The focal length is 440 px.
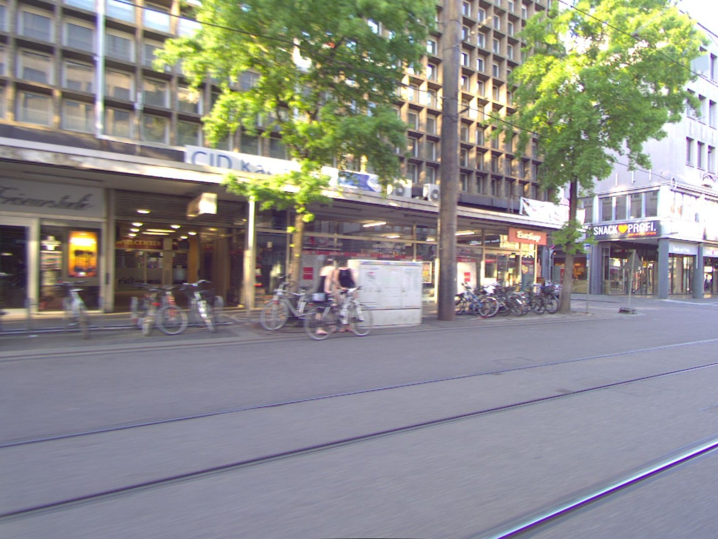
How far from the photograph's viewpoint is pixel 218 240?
18.3m

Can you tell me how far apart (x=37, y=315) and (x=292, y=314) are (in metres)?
6.38

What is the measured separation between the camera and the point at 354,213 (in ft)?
55.9

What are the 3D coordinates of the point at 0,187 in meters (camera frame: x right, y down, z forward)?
(-8.83, -1.96, 11.25)

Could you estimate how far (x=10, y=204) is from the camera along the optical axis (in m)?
11.4

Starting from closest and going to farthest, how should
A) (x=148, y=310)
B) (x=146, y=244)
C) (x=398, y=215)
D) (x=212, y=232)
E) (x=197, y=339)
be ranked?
(x=197, y=339), (x=148, y=310), (x=398, y=215), (x=212, y=232), (x=146, y=244)

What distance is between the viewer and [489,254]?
68.1 feet

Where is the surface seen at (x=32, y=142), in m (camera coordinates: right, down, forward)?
(-6.68, -2.49, 9.33)

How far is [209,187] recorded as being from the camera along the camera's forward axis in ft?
40.7

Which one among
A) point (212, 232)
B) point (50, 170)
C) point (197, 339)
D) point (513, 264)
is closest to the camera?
point (197, 339)

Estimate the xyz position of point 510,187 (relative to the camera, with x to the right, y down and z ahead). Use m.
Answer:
(7.16, -3.74, 20.71)

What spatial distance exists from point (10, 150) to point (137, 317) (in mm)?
4039

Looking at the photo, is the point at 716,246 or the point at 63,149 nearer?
the point at 63,149

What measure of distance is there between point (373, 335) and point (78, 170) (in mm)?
7768

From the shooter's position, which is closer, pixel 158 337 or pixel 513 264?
pixel 158 337

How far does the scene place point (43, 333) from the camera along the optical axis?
8.54 m

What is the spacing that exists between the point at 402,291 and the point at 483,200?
9.54m

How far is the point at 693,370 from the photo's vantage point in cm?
691

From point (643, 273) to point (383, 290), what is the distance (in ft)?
106

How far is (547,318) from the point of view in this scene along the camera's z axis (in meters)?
13.6

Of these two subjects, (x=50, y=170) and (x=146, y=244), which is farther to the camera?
(x=146, y=244)

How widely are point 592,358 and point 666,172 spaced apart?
27.3 m

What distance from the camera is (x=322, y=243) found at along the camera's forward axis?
1634cm
